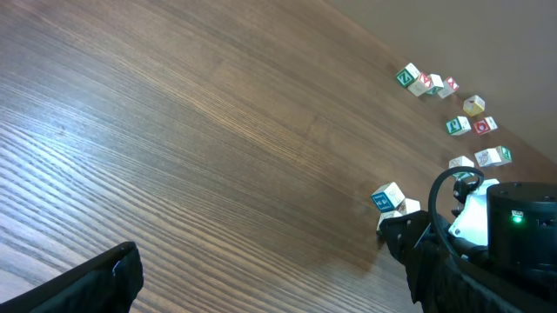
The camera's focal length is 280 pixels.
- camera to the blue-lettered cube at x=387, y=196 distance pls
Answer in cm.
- Around 40.4 centimetres.
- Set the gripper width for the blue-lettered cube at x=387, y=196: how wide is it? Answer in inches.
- Around 1.6 inches.
